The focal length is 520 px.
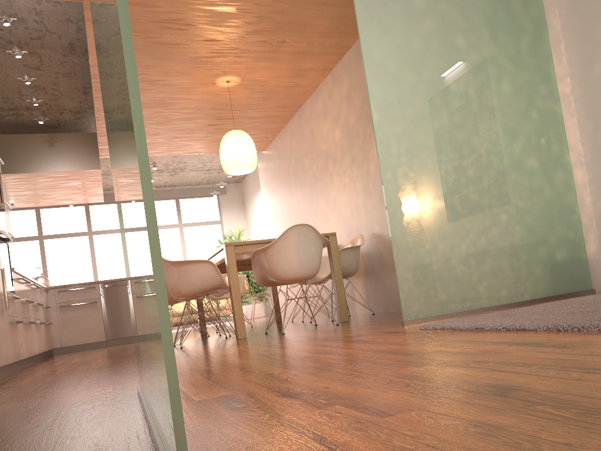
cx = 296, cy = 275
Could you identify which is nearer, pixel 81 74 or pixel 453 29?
pixel 453 29

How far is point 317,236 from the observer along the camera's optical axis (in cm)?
430

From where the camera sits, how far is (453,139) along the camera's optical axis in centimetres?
344

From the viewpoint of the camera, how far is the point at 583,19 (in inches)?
147

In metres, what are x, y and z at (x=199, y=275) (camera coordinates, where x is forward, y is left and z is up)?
(4.35, 0.82, 0.00)

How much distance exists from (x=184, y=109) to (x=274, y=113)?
123 centimetres

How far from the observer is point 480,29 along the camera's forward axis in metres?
3.60

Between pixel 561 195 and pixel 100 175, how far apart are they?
669 centimetres

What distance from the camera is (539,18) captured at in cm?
379

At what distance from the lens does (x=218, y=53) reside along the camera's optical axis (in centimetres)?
516

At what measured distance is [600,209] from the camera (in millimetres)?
3789

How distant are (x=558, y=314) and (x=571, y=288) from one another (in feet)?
5.04

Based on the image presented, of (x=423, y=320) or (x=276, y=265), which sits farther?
(x=276, y=265)

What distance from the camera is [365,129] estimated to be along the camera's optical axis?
537cm

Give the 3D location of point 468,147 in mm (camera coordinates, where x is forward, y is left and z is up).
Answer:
(3472, -1149, 863)

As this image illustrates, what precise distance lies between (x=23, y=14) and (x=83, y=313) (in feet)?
11.6

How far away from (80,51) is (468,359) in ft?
19.5

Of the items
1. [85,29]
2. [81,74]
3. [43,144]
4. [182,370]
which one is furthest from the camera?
[43,144]

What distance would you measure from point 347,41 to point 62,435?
16.4 ft

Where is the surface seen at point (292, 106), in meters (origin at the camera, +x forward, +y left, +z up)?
(6.84, 0.05, 2.23)

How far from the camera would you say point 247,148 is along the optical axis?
18.4 feet

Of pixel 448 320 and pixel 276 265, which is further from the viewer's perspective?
pixel 276 265

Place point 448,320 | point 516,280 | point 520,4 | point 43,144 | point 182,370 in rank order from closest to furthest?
point 182,370, point 448,320, point 516,280, point 520,4, point 43,144
